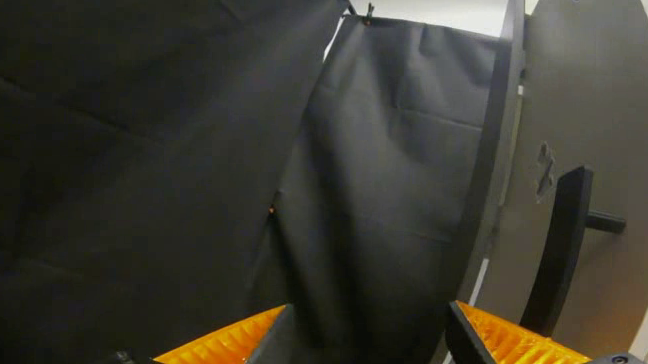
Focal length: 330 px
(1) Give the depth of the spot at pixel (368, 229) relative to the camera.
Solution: 32.0 inches
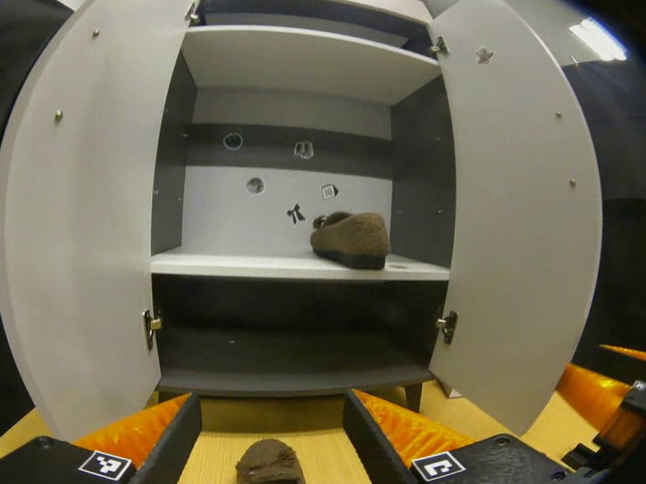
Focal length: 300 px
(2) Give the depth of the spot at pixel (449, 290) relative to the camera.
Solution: 17.2 inches
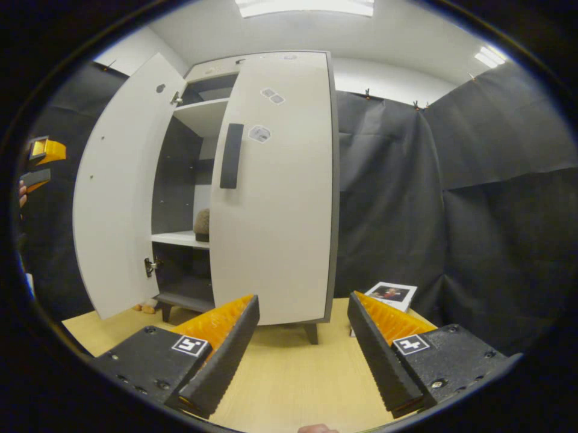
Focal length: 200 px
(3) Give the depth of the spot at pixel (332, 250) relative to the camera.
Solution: 15.8 inches
